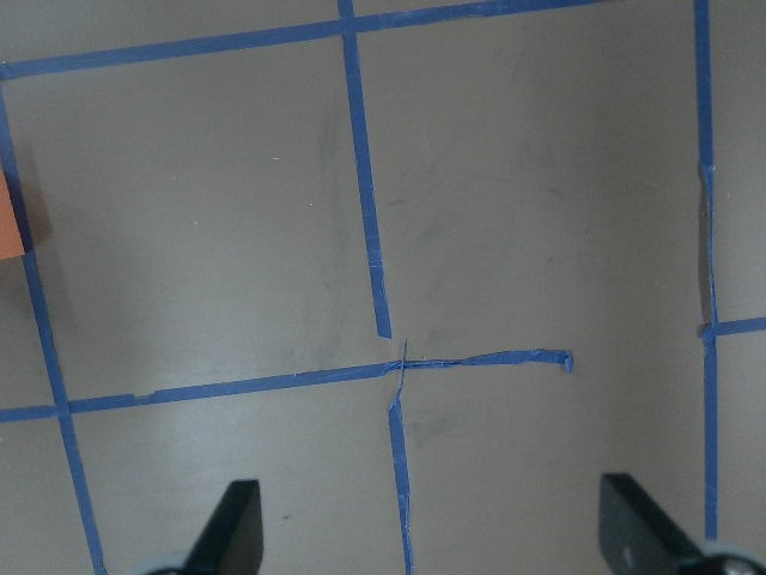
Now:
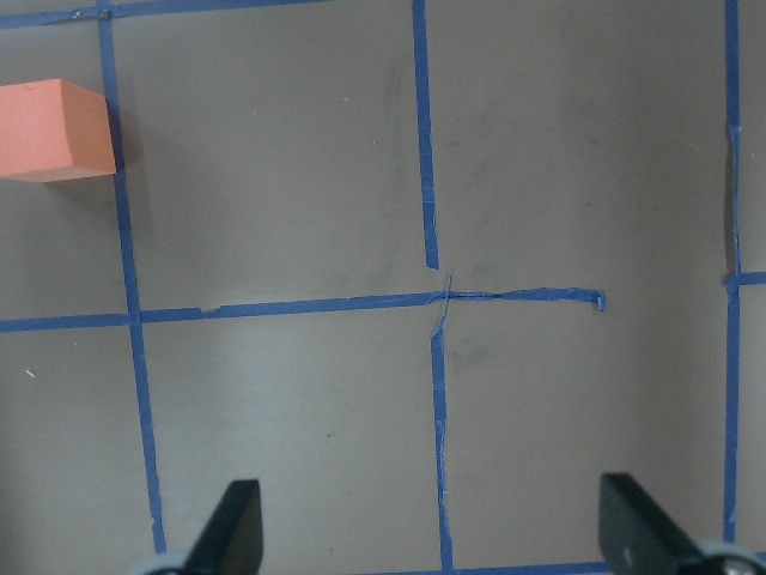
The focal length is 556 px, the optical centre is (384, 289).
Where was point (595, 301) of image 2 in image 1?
[562, 362]
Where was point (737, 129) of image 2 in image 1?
[711, 169]
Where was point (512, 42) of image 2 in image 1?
[458, 85]
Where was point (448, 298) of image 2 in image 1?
[403, 368]
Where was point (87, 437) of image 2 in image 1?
[25, 535]
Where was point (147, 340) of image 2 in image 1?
[79, 432]
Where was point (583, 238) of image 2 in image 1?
[547, 296]
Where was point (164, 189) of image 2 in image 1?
[80, 269]
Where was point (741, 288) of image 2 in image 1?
[718, 338]
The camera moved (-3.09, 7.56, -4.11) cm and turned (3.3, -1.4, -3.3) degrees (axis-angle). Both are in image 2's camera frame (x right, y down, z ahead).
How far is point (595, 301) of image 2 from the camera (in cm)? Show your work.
In image 1: (562, 362)
Lens distortion: small
Corrected for the turn = (562, 362) rotated by (-3.3, 1.4, 3.3) degrees = (573, 406)
Parallax in y = 406 − 301 = 105 px
Pixels from centre = 406 − 289 = 117 px
Depth = (focal length × move down − pixels from centre × move ahead) ÷ parallax = (556 × 7.56 − 117 × (-4.11)) ÷ 105 = (4203.36 − (-480.87)) ÷ 105 = 4684.23 ÷ 105 = 44.6 cm
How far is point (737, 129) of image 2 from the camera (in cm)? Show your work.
In image 1: (711, 169)
Lens distortion: small
Corrected for the turn = (711, 169) rotated by (-3.3, 1.4, 3.3) degrees = (732, 220)
Parallax in y = 220 − 129 = 91 px
Pixels from centre = 220 − 289 = -69 px
Depth = (focal length × move down − pixels from centre × move ahead) ÷ parallax = (556 × 7.56 − (-69) × (-4.11)) ÷ 91 = (4203.36 − 283.59) ÷ 91 = 3919.77 ÷ 91 = 43.1 cm
